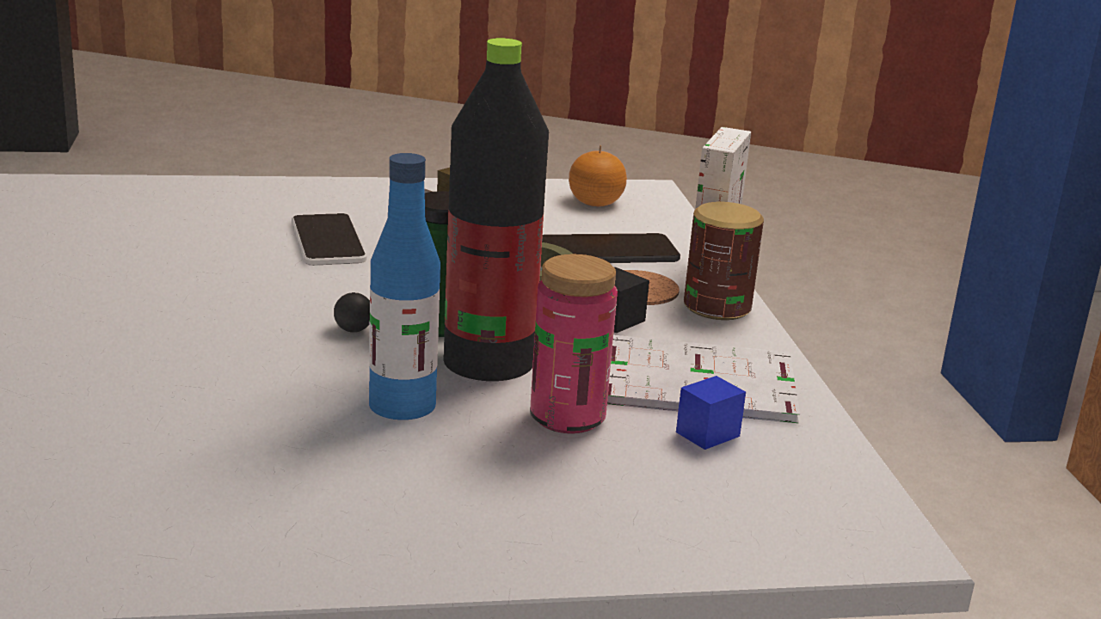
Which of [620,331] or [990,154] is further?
[990,154]

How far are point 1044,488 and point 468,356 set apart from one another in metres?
1.725

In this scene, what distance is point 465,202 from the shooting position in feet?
3.901

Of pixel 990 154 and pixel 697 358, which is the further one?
pixel 990 154

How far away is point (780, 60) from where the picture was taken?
14.746 feet

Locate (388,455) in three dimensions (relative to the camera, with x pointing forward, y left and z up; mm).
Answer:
(1116, 136, -122)

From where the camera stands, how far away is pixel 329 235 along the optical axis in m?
1.548

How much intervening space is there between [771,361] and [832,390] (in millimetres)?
1667

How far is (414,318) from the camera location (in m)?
1.135

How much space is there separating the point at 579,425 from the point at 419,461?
0.146m

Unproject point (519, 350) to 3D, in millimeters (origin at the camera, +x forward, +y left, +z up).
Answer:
(1250, 29, -38)

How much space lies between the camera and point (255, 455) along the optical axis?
110.2cm

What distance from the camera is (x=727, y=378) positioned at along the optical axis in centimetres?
126.6

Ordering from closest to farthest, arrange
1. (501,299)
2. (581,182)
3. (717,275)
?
(501,299) < (717,275) < (581,182)

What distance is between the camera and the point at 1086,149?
98.30 inches

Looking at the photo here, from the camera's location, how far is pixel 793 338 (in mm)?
3162

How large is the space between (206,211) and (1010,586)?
149.6 cm
